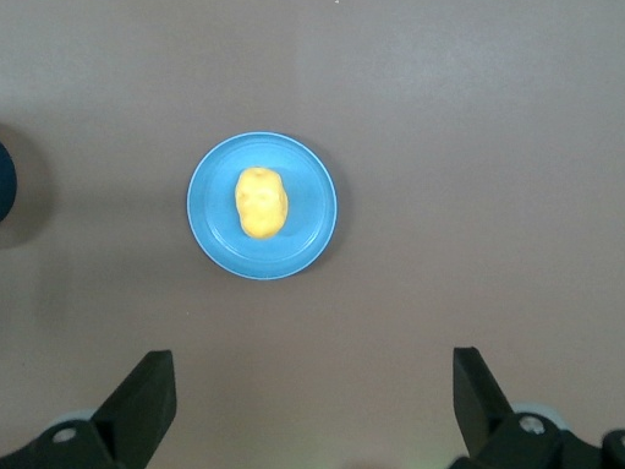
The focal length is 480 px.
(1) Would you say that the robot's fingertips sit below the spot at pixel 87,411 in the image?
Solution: No.
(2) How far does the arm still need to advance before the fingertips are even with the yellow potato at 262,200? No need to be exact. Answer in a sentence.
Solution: That'd be 42 cm.
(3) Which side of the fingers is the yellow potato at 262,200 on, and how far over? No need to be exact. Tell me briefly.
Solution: Looks like 9 cm to the left.
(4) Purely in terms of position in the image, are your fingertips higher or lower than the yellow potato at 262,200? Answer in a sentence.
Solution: In the image, the fingertips appear lower than the yellow potato at 262,200.
